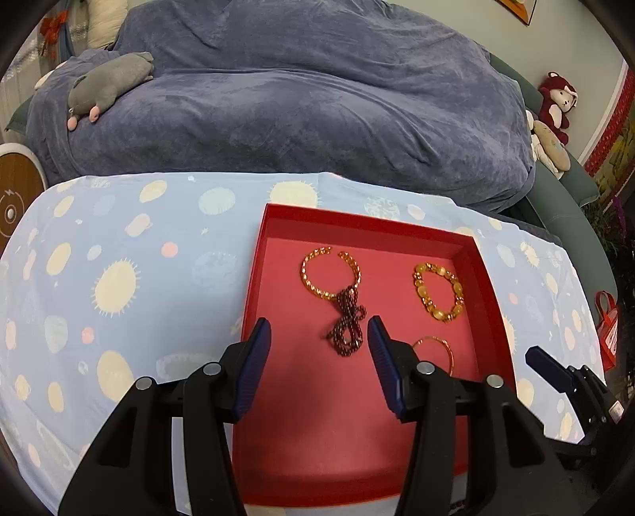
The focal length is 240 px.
distance camera the spot at pixel [189, 153] Answer: 0.616 m
Estimate, in the real 3D scene, the distance from the spot at pixel [322, 177] to the spot at pixel [466, 237]. Answer: 0.210 m
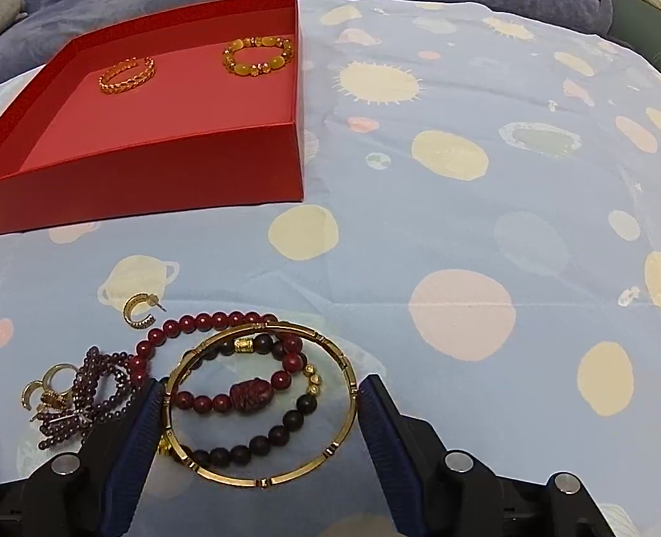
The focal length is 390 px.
distance camera the spot at pixel [389, 448] Answer: 0.090 m
Estimate, in the real 3D scene, the distance from the spot at pixel [246, 311] to the spot at pixel [389, 448]. Answer: 0.099 m
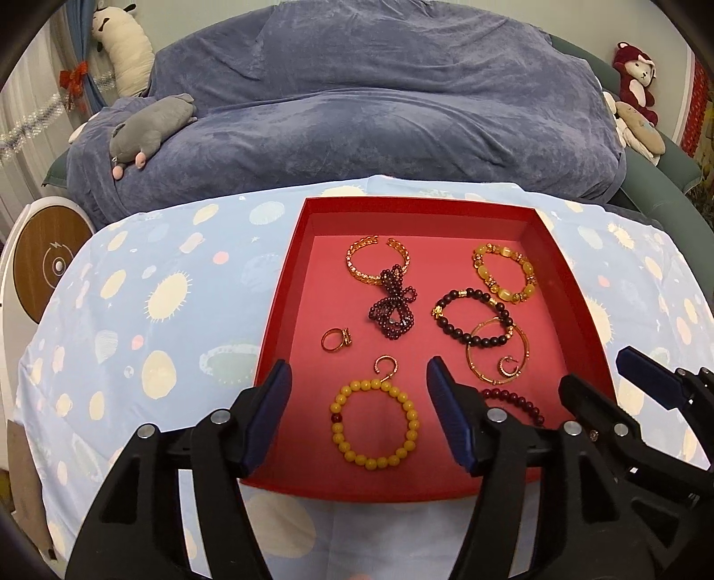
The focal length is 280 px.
distance camera the spot at pixel [304, 246] Answer: 0.248 m
Estimate, in the real 3D scene, the distance from the spot at pixel [220, 221] to the spot at pixel [346, 312]. Answer: 0.222 m
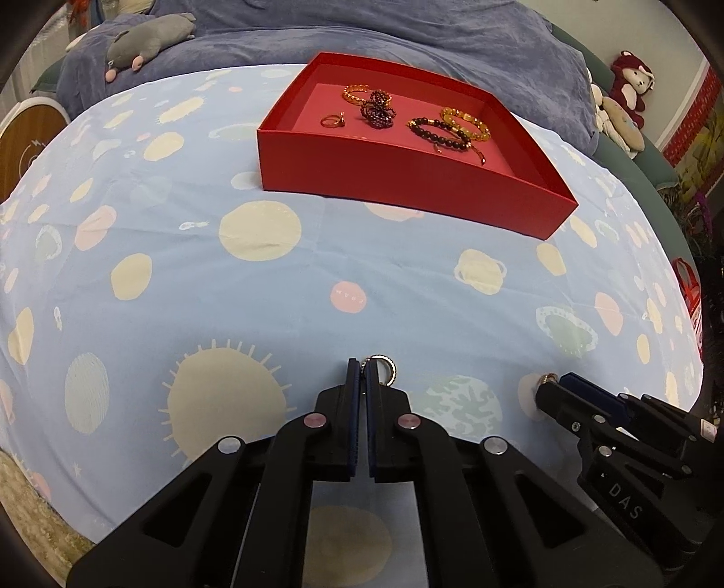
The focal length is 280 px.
distance camera the spot at pixel [378, 475] Answer: 0.064 m
Estimate, in the real 3D scene, the distance from the spot at pixel [466, 423] to the spot at pixel [378, 475]. Answer: 0.081 m
